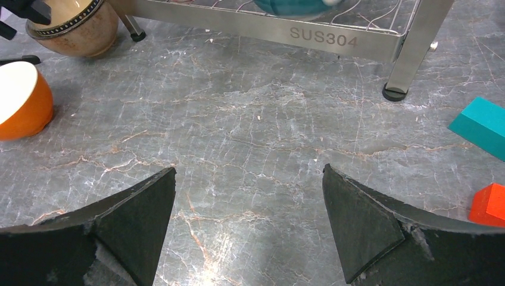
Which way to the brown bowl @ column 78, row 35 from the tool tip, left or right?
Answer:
left
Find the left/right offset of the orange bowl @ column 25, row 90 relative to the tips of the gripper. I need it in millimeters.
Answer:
left: 294 mm
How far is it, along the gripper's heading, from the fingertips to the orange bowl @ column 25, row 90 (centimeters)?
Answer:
about 18.3 cm
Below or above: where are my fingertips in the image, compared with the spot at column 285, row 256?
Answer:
above
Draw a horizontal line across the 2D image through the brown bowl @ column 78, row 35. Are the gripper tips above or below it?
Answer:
below
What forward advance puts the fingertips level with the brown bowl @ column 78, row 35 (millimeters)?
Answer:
about 254 mm
